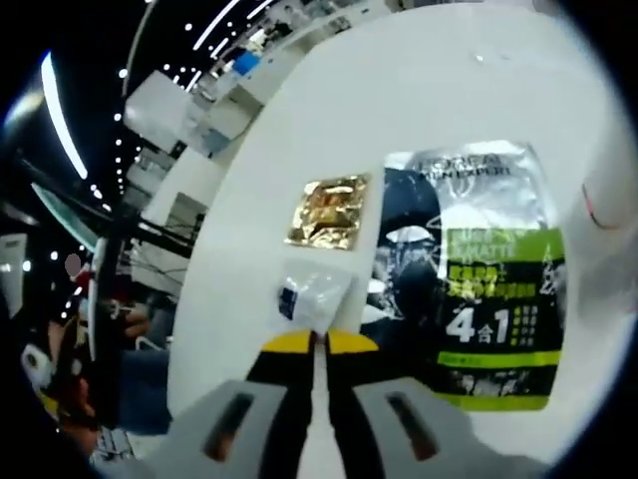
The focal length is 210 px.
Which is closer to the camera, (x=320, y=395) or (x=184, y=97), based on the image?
(x=320, y=395)

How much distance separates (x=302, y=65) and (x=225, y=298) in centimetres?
62.6

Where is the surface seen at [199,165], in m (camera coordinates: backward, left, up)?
(-1.530, 1.052, 0.628)

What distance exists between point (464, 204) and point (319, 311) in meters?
0.113

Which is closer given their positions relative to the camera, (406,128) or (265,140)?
(406,128)

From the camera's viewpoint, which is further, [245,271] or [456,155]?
[245,271]

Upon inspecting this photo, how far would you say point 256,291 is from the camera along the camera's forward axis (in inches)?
7.01

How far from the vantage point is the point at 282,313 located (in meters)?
0.150

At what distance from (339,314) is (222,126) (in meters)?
3.603

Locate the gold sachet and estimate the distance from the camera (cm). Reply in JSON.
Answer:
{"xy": [329, 212], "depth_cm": 16.3}

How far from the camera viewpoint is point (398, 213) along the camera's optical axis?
12.4 centimetres

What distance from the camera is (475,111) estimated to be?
0.112 metres

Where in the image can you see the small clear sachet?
(312,295)

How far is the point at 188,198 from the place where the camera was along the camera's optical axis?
1.477m

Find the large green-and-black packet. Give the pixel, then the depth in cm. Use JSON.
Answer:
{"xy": [478, 289], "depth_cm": 7.8}

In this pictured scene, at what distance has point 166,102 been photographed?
8.501 feet

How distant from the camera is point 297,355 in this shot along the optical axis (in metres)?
0.082

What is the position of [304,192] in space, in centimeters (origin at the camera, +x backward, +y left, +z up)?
(-19.2, 1.5, 4.2)

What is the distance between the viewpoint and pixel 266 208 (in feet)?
0.726

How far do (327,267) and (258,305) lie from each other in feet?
0.246
